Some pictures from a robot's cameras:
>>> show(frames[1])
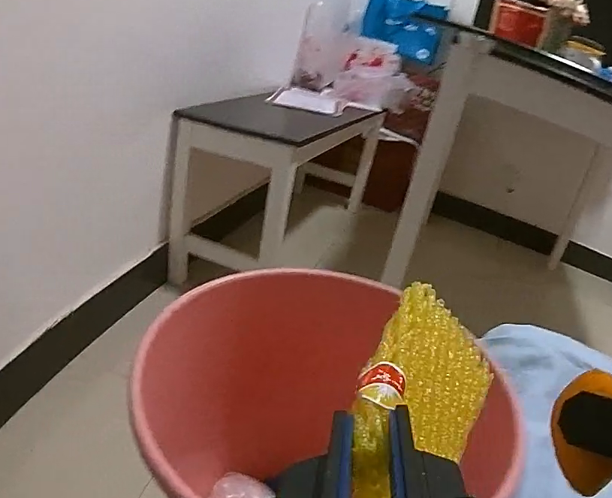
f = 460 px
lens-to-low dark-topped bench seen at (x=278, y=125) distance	102.7 cm
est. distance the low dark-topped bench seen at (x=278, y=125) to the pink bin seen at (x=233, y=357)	78.5 cm
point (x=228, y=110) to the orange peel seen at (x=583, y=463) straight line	108.5 cm
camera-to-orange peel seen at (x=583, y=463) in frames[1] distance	12.6 cm
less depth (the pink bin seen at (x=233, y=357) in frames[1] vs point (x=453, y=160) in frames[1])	The pink bin seen at (x=233, y=357) in frames[1]
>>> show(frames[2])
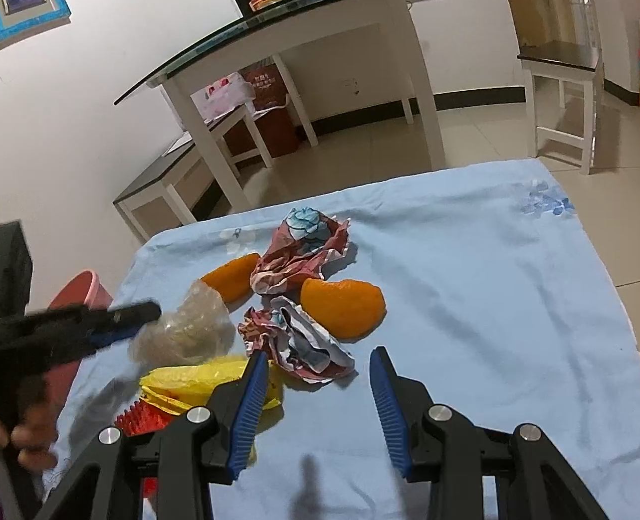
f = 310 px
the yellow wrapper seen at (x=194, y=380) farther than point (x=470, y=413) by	3.6 cm
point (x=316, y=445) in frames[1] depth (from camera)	37.8 cm
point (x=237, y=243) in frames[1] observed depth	144.4 cm
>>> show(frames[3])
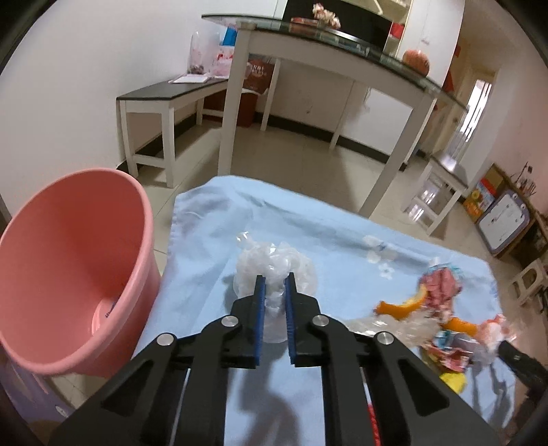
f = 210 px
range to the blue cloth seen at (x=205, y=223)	18.7 cm
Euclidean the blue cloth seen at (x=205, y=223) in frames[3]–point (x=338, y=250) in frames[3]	13.4 cm
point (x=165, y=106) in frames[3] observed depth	63.0 cm
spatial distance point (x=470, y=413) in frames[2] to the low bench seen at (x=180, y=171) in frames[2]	116.6 cm
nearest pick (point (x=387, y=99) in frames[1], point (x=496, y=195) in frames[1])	Point (x=387, y=99) in frames[1]
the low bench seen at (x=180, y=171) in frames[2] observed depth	104.1 cm
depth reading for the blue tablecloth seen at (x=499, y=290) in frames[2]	17.3 cm
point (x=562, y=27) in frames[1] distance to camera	122.4 cm
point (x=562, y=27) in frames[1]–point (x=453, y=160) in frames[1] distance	77.8 cm
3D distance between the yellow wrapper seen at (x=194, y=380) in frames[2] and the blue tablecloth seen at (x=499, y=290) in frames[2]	19.9 cm
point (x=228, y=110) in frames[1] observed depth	108.9 cm
